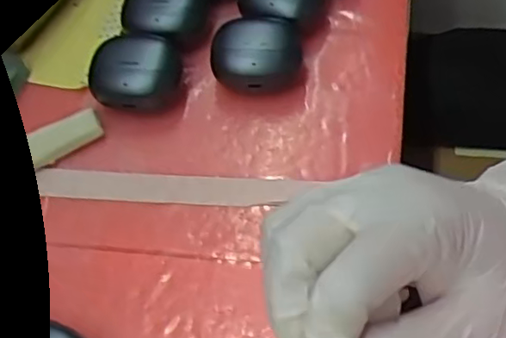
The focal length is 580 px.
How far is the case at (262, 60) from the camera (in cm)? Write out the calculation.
Endpoints: (210, 56), (303, 56)
Actual size ≈ 5.8 cm
Size in the image = 303 − 210 = 93 px
Distance = focal length × actual size ÷ size in the image = 580 × 5.8 ÷ 93 = 36.2 cm
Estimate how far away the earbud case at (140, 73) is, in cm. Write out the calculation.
Endpoints: (87, 75), (182, 75)
Actual size ≈ 5.8 cm
Size in the image = 182 − 87 = 95 px
Distance = focal length × actual size ÷ size in the image = 580 × 5.8 ÷ 95 = 35.4 cm
